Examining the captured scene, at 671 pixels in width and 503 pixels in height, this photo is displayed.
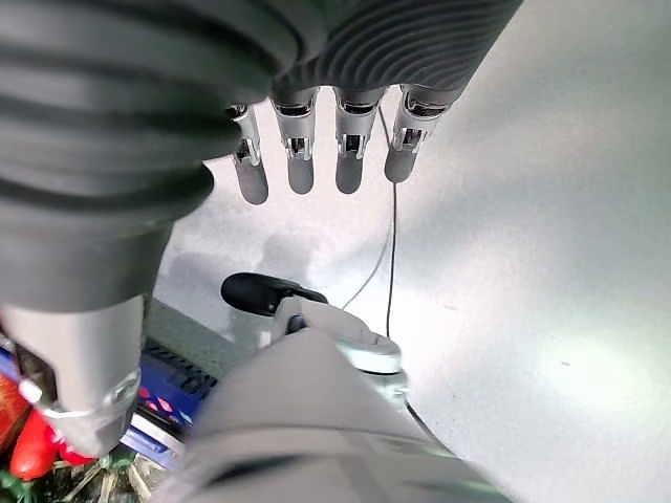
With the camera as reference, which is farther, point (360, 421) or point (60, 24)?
point (360, 421)

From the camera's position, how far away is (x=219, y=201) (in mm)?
621

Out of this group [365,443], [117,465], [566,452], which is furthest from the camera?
[566,452]

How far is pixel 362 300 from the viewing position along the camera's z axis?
604 mm

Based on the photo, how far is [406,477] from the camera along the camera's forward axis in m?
0.11

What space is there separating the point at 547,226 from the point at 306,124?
61.7 cm

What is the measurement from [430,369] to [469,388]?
76mm

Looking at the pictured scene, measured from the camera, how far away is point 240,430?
0.431 feet

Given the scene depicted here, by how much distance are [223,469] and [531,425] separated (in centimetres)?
66.9

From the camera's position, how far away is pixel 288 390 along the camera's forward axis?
0.553 feet

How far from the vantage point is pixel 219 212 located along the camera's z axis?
24.41 inches

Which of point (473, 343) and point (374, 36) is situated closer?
point (374, 36)

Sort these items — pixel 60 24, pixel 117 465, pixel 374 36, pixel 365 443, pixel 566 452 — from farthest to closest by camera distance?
pixel 566 452 → pixel 117 465 → pixel 365 443 → pixel 374 36 → pixel 60 24

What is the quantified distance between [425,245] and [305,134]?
0.49m

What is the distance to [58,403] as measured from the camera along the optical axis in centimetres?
7.3

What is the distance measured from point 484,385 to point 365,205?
387 mm

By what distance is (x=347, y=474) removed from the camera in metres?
0.10

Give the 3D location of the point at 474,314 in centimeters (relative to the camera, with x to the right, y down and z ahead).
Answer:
(27.9, 8.7, 59.6)

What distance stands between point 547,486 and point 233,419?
2.318 feet

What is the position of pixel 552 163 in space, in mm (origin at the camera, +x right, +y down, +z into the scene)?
(421, -185, 603)

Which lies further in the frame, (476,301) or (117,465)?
(476,301)

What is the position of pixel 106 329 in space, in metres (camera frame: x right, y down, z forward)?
(-0.042, 0.013, 0.066)

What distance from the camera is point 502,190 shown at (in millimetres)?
603
